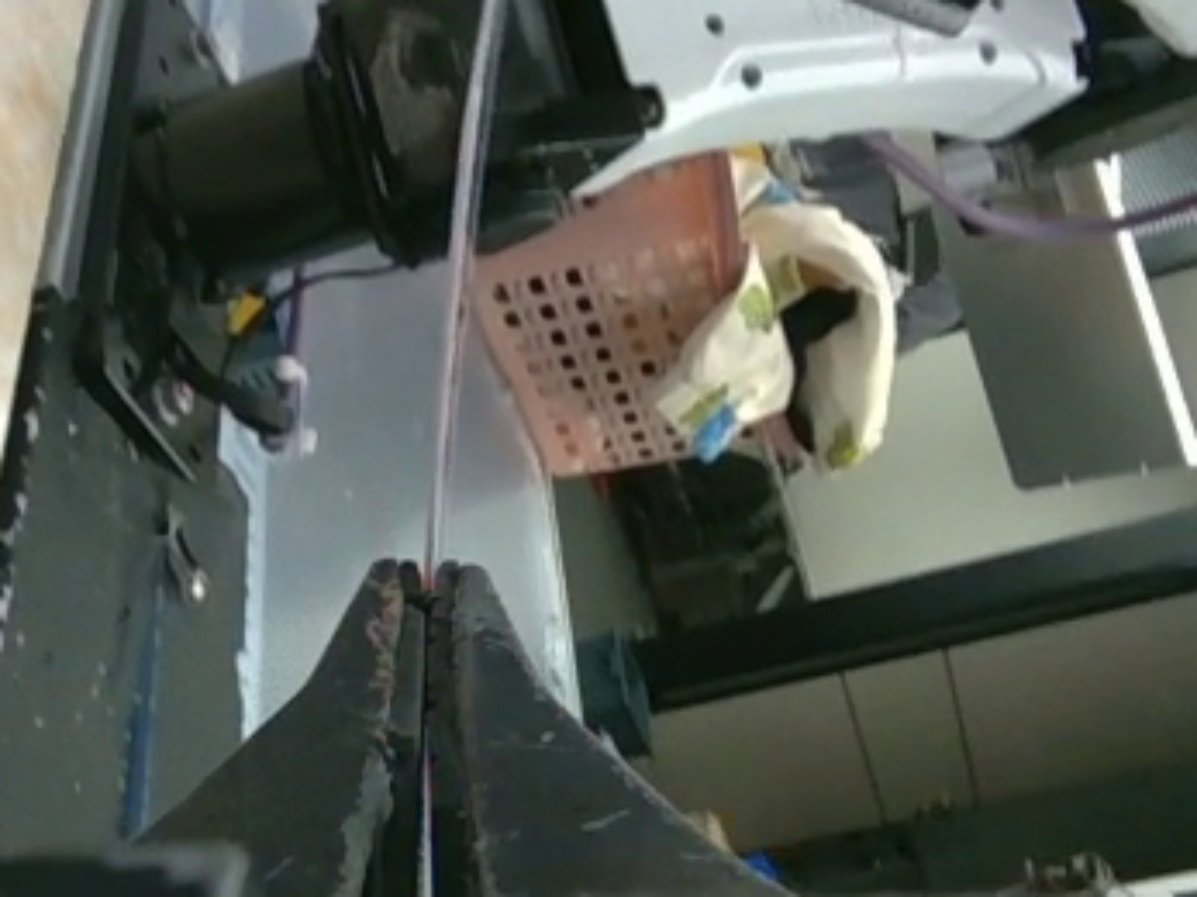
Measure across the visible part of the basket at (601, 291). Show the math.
Actual span ≈ 15.3 cm
Edges: (497, 362), (722, 298)
Span in pixels = √((722 - 497)² + (362 - 298)²) = 234 px
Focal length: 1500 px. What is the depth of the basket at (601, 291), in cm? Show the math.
Distance = focal length × actual span / span in pixels = 1500 × 15.3 / 234 = 98.1 cm
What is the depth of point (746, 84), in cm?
46.2
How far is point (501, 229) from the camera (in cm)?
44.4
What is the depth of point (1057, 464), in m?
1.063
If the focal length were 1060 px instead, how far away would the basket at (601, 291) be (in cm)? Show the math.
Distance = focal length × actual span / span in pixels = 1060 × 15.3 / 234 = 69.3 cm
